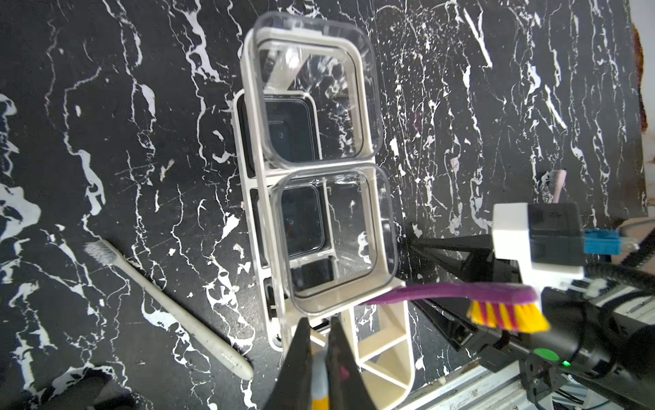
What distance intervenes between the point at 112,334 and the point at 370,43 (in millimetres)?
371

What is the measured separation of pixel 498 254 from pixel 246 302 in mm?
224

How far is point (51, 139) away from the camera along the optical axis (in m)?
0.188

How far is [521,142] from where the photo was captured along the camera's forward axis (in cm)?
33.0

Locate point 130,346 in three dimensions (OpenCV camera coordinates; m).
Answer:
(-0.171, 0.123, 0.205)

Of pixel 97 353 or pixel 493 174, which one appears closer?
pixel 97 353

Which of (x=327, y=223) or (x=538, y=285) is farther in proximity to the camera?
(x=327, y=223)

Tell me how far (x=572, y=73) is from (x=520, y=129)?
141mm

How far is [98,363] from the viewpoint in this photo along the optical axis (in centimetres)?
19.9

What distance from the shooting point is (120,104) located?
0.200 m

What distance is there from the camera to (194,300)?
8.62 inches

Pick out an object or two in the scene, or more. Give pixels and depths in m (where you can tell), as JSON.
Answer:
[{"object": "toothbrush holder", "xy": [396, 354], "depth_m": 0.153}, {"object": "purple toothbrush", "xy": [461, 292]}, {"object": "grey toothbrush", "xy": [169, 308], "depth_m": 0.207}]

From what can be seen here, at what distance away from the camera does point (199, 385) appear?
22.2 cm

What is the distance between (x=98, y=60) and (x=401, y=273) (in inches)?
14.10

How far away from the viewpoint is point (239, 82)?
226 millimetres

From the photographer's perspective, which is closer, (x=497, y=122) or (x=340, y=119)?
(x=340, y=119)

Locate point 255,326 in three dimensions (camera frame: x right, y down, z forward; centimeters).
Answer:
(-6.7, 12.0, 23.4)

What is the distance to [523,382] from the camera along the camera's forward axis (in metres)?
0.336
